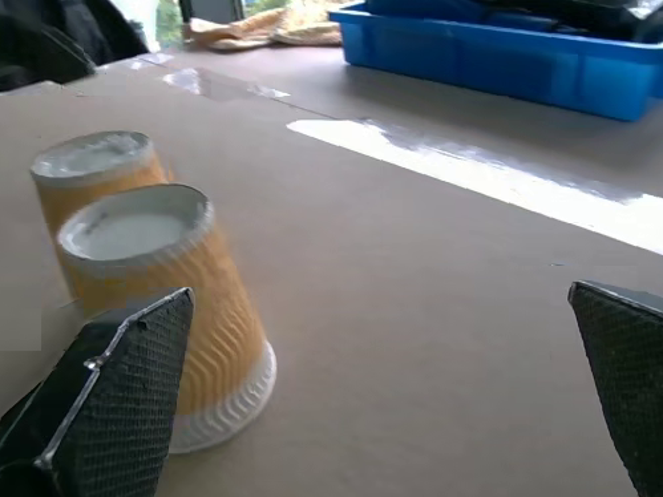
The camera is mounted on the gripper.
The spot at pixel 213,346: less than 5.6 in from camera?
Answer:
no
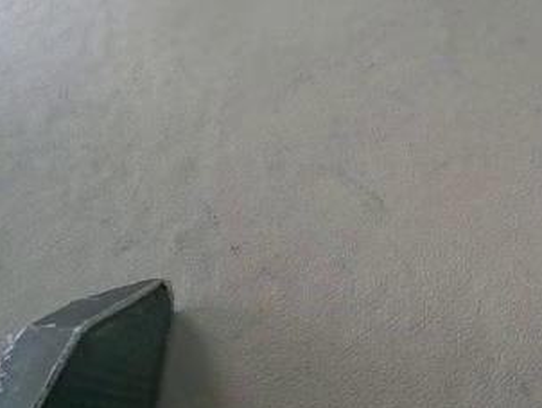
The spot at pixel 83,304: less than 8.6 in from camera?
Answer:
yes
